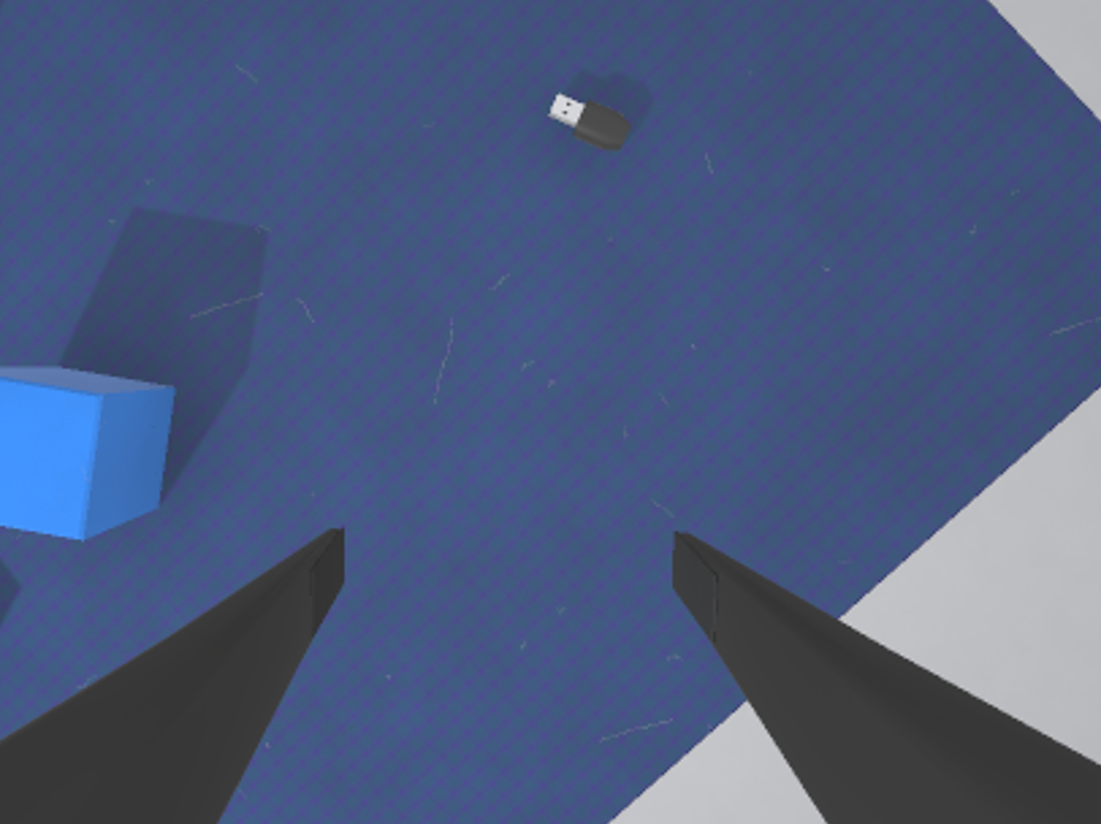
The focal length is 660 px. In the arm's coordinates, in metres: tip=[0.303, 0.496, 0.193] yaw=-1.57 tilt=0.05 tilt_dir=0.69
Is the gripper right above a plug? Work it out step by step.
Plug: at (592, 123)
Going straight down, the gripper lands at: (508, 457)
Error right in the image ≈ 0.031 m
Error up in the image ≈ 0.138 m
Image right, in the arm's axes = (cos(yaw), sin(yaw)) = (cos(-1.57), sin(-1.57)) = (0.001, -1.000)
Image up, in the arm's axes = (-sin(yaw), cos(yaw)) = (1.000, 0.001)
Move = error right × image right + error up × image up = 0.031 × (0.001, -1.000) + 0.138 × (1.000, 0.001) = (0.138, -0.031) m
Target = tip + move = (0.303, 0.496) + (0.138, -0.031) = (0.441, 0.465) m
Length of the move = √(0.138² + (-0.031)²) = 0.141 m
Lined up (within 0.02 m)? 0.141 ≥ 0.02, so no
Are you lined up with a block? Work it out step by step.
Block: at (55, 448)
Going straight down, the gripper lands at: (508, 457)
Error right in the image ≈ -0.163 m
Error up in the image ≈ 0.008 m
Image right, in the arm's axes = (cos(yaw), sin(yaw)) = (cos(-1.57), sin(-1.57)) = (0.001, -1.000)
Image up, in the arm's axes = (-sin(yaw), cos(yaw)) = (1.000, 0.001)
Move = error right × image right + error up × image up = -0.163 × (0.001, -1.000) + 0.008 × (1.000, 0.001) = (0.008, 0.163) m
Target = tip + move = (0.303, 0.496) + (0.008, 0.163) = (0.311, 0.659) m
Length of the move = √(0.008² + 0.163²) = 0.163 m
Lined up (within 0.02 m)? 0.163 ≥ 0.02, so no
